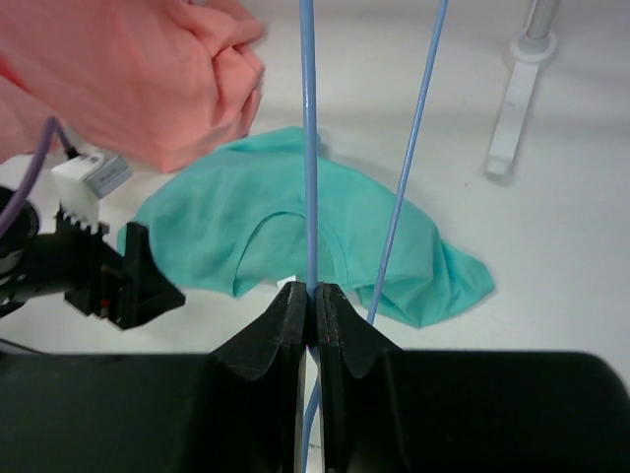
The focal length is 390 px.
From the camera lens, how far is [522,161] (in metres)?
0.487

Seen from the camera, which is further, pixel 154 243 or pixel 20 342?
pixel 20 342

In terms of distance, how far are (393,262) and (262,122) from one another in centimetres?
30.8

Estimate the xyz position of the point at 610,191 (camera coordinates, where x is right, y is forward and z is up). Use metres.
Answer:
(0.356, 0.456, 0.051)

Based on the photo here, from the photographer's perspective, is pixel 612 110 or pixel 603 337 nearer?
pixel 603 337

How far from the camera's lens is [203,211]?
0.519 metres

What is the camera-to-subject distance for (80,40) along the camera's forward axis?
538 mm

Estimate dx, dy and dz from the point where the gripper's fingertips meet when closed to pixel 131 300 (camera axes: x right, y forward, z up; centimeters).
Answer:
(-16.6, 20.6, -3.9)

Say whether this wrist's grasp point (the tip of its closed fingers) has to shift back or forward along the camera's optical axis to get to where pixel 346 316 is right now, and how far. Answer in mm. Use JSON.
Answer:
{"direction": "back", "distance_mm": 48}

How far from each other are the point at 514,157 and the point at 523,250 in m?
0.122

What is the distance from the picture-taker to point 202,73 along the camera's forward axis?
1.970 ft

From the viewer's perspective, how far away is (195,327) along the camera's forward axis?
527mm

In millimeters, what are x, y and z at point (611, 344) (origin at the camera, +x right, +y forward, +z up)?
(327, 417, -119)

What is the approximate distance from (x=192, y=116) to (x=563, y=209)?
1.699 feet

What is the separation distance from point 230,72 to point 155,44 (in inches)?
5.22

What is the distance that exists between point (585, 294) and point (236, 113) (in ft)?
1.663

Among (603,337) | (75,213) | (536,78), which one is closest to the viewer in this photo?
(75,213)

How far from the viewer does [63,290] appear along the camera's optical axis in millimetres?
349

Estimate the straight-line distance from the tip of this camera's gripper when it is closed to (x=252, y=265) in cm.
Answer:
36.4

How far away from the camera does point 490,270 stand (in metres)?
0.463

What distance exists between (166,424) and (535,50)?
60.0 centimetres

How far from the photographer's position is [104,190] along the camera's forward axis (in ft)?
1.132

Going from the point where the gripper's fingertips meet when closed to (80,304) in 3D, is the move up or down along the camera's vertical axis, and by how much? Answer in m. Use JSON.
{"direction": "down", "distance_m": 0.047}

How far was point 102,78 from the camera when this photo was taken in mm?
560

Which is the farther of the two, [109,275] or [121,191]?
[121,191]

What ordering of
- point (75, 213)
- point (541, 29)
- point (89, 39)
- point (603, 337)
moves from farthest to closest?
point (89, 39)
point (541, 29)
point (603, 337)
point (75, 213)

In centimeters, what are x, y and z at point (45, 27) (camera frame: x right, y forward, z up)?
(-33.7, 48.7, 26.4)
